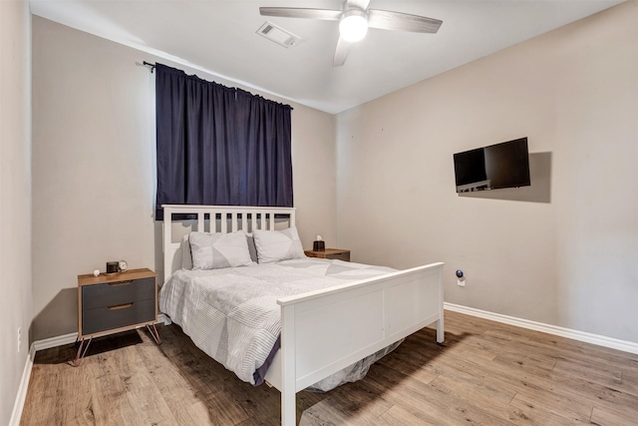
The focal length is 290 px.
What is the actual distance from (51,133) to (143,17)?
4.12 ft

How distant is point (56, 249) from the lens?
2523 millimetres

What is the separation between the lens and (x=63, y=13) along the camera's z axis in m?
2.45

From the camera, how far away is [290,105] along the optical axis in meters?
4.28

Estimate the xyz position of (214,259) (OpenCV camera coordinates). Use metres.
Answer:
(-1.01, 0.45, 2.85)

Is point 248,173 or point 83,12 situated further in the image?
point 248,173

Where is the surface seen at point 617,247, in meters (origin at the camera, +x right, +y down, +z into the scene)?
(2.43, 0.28, 2.40)

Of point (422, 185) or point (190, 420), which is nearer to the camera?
point (190, 420)

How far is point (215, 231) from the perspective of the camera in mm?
3393

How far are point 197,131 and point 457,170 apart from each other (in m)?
2.93

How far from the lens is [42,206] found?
2459 mm

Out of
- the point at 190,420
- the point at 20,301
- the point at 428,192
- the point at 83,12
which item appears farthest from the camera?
the point at 428,192

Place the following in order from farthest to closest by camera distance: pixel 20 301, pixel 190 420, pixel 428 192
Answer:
pixel 428 192, pixel 20 301, pixel 190 420

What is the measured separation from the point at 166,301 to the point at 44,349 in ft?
3.14

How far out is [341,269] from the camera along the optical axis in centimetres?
274

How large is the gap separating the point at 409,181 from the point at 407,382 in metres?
2.50

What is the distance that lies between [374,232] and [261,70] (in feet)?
8.35

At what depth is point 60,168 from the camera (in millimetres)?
2551

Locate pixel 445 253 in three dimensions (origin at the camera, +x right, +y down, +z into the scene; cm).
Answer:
(148, 48, 346)

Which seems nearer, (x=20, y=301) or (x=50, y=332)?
(x=20, y=301)

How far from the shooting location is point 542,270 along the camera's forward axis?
2.77 metres

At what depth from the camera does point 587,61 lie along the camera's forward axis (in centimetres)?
254

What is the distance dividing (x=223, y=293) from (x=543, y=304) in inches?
113
